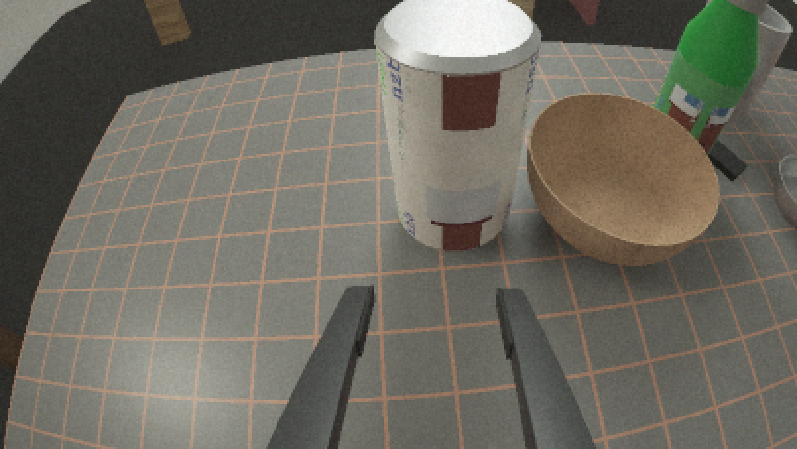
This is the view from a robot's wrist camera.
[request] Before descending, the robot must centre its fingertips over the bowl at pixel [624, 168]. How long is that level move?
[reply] 14.0 cm
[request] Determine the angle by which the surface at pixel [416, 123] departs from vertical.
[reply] 0 deg
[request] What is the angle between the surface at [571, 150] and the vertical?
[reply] 40 deg
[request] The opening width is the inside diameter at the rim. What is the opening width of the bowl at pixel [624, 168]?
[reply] 11.0 cm
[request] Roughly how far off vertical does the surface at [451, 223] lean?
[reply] 0 deg
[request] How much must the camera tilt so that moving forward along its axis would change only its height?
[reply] 36 deg
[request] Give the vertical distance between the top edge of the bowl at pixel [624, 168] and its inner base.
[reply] 4.3 cm
